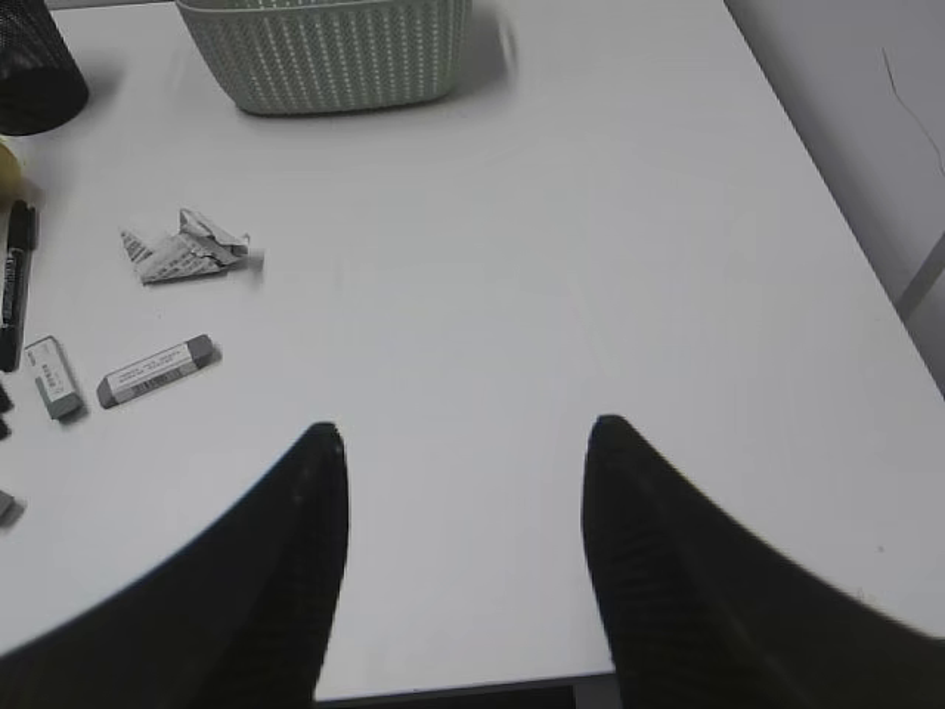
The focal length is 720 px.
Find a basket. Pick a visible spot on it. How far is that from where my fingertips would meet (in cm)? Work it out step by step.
Where the fingertips would meet: pixel (468, 478), depth ≈ 12.1 cm
Basket: pixel (284, 58), depth ≈ 49.0 cm
Ahead = object depth − fingertip depth = 49.0 − 12.1 = 36.9 cm
Right of the fingertips ≈ -12.7 cm
Down from the fingertips ≈ -20.6 cm
Distance = √(ahead² + right² + down²) = √(36.9² + (-12.7)² + (-20.6)²) = 44.1 cm
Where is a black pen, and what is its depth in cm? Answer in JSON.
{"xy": [21, 235], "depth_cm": 45.6}
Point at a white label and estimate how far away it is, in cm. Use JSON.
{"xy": [47, 365], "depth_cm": 39.3}
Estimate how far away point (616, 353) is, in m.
0.400
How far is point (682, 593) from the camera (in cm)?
7.5
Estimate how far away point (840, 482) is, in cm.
35.4
